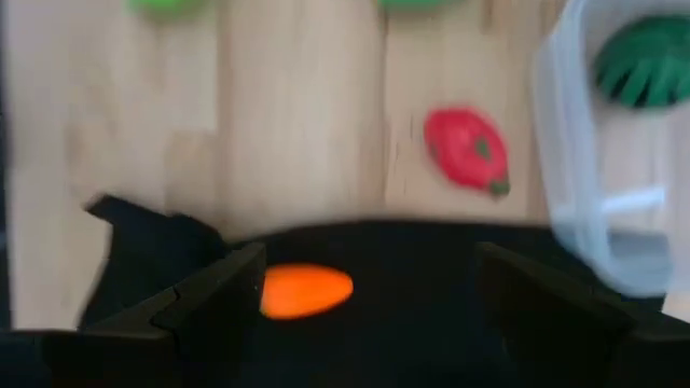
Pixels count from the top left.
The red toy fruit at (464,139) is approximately 2 inches in width.
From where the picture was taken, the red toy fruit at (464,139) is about 9 inches away.
